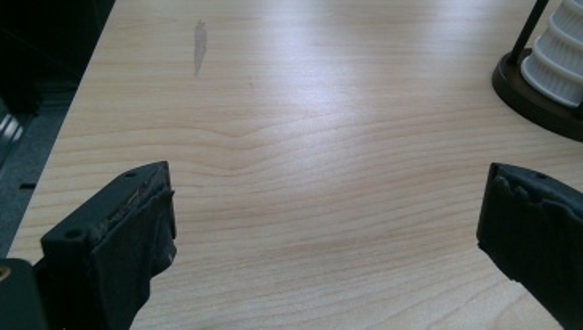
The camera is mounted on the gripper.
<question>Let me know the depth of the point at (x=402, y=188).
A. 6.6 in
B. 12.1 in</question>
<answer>A</answer>
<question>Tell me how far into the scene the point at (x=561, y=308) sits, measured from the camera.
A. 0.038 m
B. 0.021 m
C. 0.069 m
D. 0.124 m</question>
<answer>C</answer>
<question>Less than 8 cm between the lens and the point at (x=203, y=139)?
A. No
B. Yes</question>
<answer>A</answer>
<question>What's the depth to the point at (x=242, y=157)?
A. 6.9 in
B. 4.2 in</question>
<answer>A</answer>
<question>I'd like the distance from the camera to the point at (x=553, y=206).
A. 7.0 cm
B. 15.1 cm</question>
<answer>A</answer>
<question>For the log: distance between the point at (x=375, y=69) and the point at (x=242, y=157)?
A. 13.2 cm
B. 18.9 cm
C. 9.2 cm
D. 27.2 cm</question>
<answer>A</answer>
